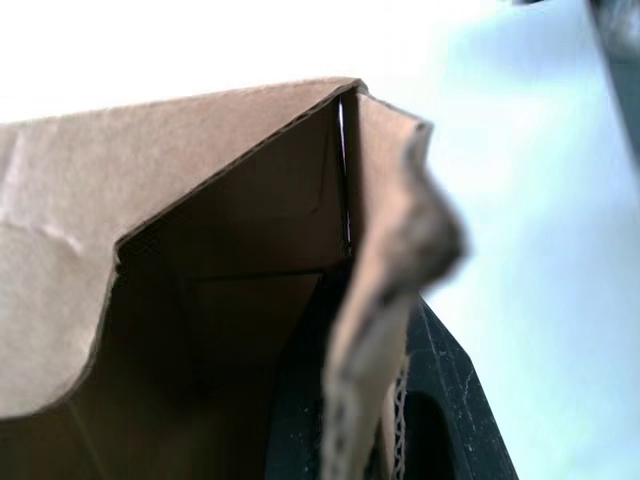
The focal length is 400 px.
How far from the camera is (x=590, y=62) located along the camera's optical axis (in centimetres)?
30.5

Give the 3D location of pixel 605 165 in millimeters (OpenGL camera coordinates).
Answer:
(198, 50, -270)

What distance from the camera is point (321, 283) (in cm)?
7.8

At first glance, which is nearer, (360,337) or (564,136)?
(360,337)

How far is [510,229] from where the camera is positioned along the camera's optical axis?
0.245m

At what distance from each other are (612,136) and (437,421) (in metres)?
0.311

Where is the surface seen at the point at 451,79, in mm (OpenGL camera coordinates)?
(96, 117, -288)

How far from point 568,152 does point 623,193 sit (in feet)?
0.145

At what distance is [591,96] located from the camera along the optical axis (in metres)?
0.293

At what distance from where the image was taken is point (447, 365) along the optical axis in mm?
65

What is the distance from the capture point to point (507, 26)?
12.27 inches

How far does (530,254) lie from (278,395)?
8.82 inches

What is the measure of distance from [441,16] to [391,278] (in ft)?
1.042

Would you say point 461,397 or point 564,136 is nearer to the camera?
point 461,397

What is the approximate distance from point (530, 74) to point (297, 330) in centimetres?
31.2

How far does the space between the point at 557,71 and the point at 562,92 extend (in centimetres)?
2.0

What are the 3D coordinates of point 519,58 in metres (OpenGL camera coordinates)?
(0.153, 0.139, -0.301)

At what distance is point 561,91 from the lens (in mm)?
292

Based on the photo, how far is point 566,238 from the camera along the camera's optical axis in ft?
0.804

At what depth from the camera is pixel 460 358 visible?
6.7 centimetres

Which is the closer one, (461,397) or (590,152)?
(461,397)
